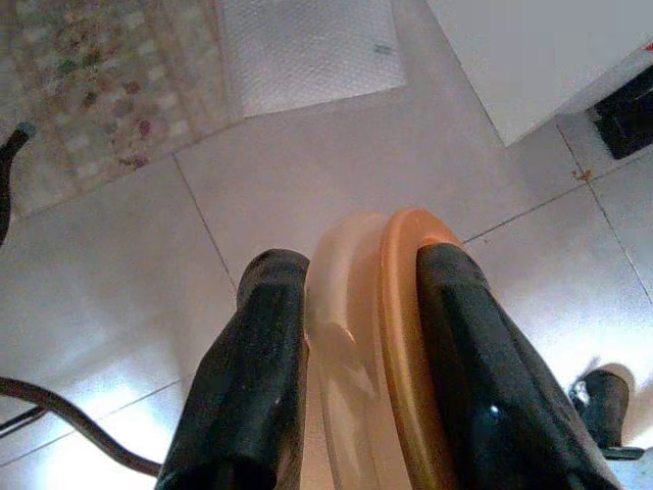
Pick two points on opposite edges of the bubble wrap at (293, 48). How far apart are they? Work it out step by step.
Real size ≈ 28.1 cm
Endpoints: (229, 59), (394, 31)
Size in pixels = √((394 − 229)² + (59 − 31)²) = 167 px
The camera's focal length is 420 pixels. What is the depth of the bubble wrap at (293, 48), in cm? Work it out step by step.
Distance from the camera = focal length × real size / size in pixels = 420 × 28.1 / 167 = 70.7 cm
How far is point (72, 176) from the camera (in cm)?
71.5
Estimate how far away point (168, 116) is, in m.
0.710
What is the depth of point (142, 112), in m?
0.713
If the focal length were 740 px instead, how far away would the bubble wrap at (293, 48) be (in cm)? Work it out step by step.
Distance from the camera = focal length × real size / size in pixels = 740 × 28.1 / 167 = 124.5 cm
